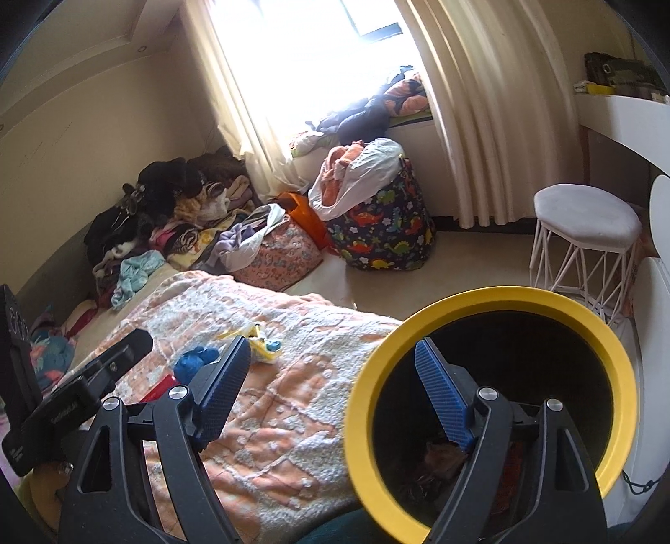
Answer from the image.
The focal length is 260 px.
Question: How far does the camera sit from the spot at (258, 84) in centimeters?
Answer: 132.2 cm

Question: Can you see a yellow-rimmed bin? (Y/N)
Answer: Y

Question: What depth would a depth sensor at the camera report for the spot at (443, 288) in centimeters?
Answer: 102.6 cm

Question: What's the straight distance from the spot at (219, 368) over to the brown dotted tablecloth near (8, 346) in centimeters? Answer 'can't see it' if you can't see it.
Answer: can't see it

